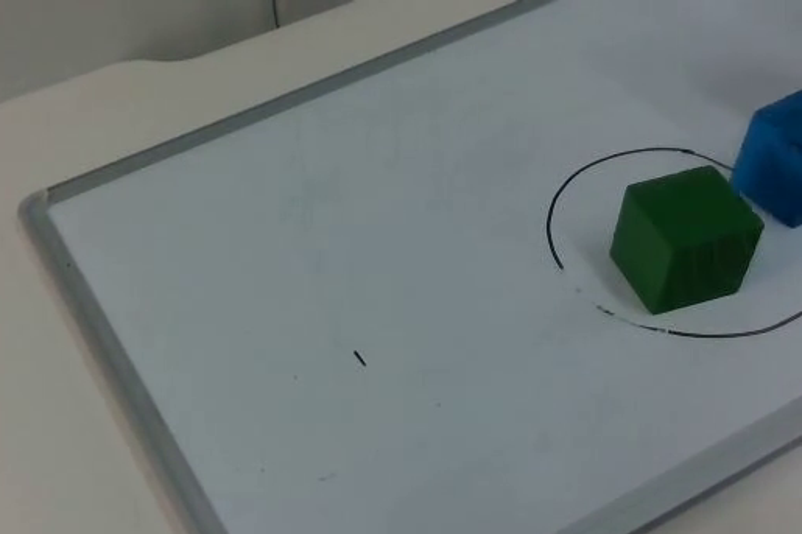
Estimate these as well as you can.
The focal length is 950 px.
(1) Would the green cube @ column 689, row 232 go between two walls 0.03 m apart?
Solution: no
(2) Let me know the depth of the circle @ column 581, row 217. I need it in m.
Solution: 0.563
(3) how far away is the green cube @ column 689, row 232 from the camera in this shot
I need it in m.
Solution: 0.474
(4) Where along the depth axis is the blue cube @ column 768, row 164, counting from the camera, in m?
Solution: 0.518
